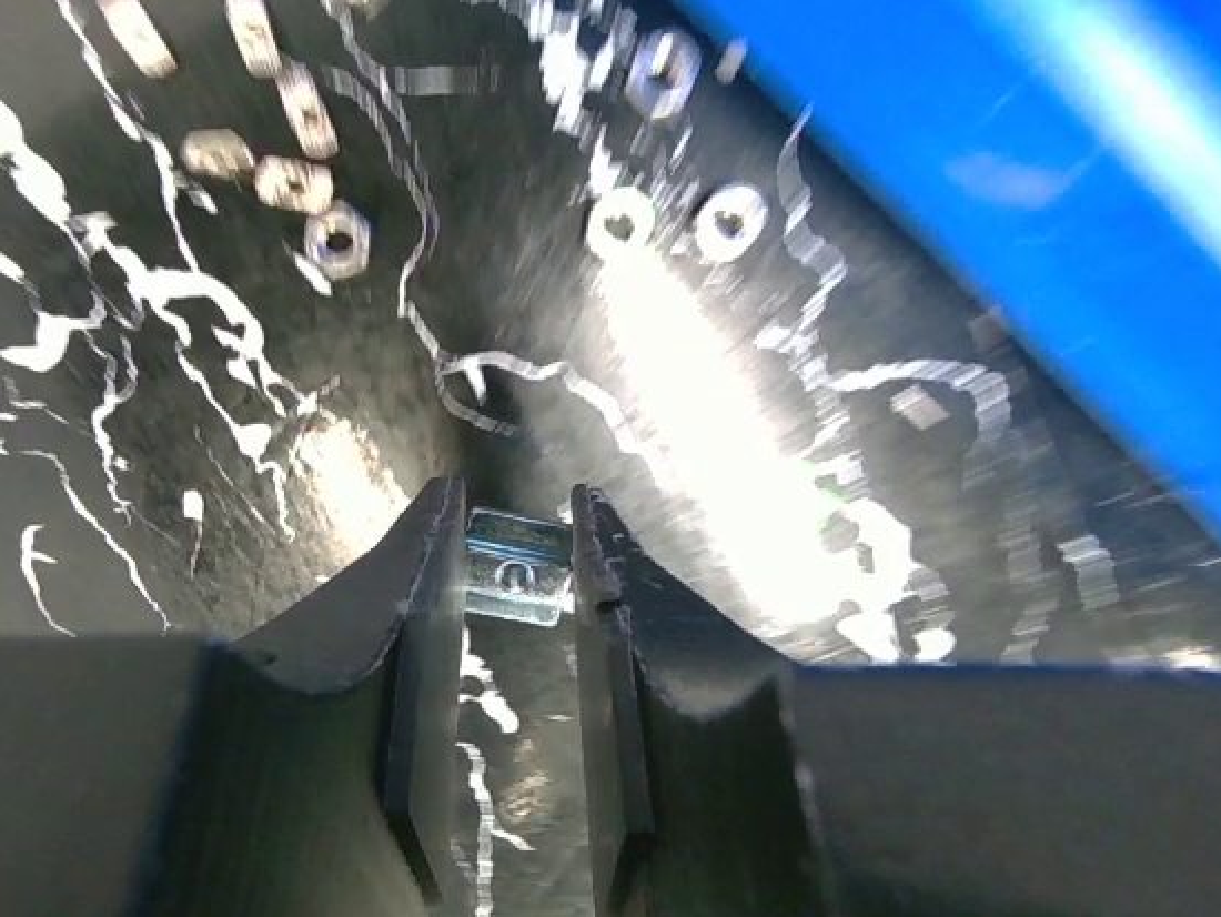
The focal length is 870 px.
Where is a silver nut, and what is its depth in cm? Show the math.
Pixel: (667, 61)
Endpoints: (644, 115), (681, 32)
Size in pixels = √((681 − 644)² + (115 − 32)²) = 91 px
Real size ≈ 1.9 cm
Depth = focal length × real size ÷ size in pixels = 870 × 1.9 ÷ 91 = 18.2 cm
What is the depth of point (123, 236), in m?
0.19
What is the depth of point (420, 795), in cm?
7.7
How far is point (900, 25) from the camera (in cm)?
13.8
